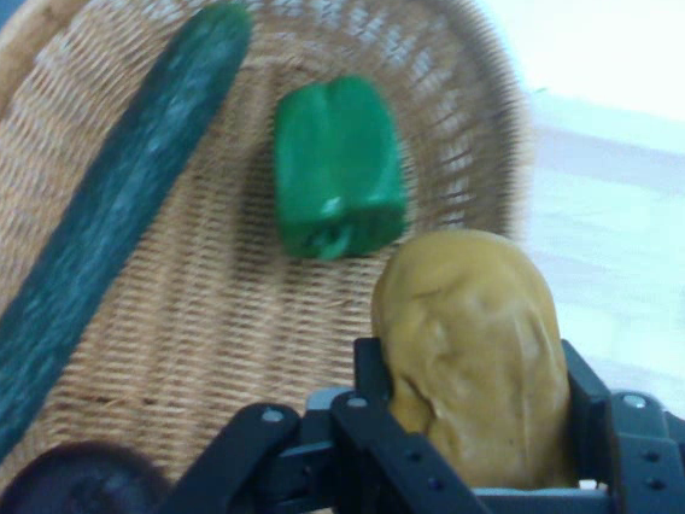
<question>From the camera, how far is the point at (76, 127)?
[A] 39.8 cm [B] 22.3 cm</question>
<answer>[A] 39.8 cm</answer>
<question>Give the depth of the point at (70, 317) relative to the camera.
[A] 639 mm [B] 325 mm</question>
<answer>[B] 325 mm</answer>
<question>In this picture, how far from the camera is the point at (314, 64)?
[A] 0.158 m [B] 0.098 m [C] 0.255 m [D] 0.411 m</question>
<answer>[D] 0.411 m</answer>
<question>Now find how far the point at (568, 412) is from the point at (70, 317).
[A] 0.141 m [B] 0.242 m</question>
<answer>[B] 0.242 m</answer>
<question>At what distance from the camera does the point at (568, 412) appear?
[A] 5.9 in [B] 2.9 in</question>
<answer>[A] 5.9 in</answer>
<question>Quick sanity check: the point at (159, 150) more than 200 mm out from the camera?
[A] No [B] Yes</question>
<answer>[B] Yes</answer>
